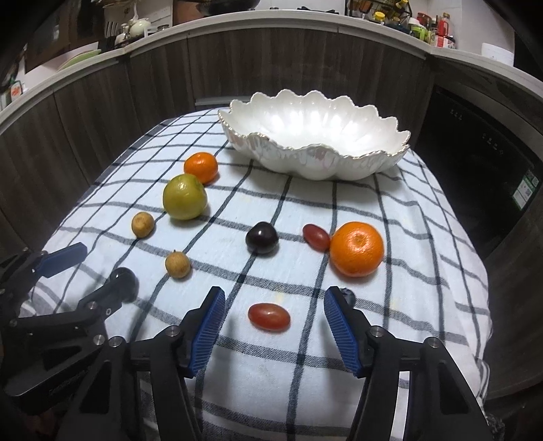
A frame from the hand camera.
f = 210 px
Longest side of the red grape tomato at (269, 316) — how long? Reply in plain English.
The actual length of the red grape tomato at (269, 316) is close to 3.0cm.
